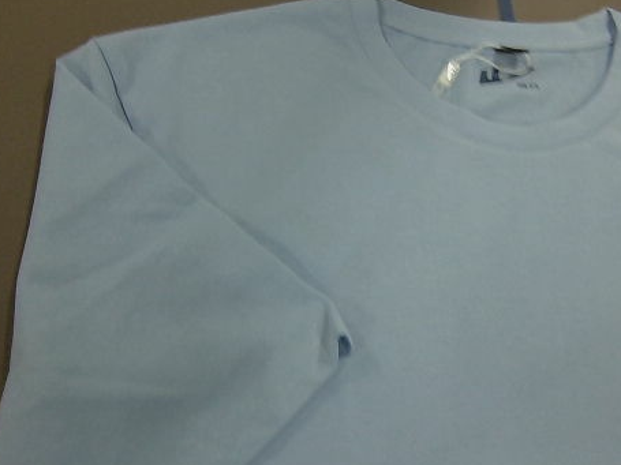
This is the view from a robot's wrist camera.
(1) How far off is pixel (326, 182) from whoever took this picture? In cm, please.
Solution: 32.4
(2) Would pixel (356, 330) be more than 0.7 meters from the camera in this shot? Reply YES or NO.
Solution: NO
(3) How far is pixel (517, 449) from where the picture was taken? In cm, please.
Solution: 28.1
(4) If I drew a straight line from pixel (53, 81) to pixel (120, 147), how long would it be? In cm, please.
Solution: 5.2
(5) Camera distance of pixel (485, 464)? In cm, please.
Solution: 27.6
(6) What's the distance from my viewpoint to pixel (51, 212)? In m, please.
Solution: 0.295
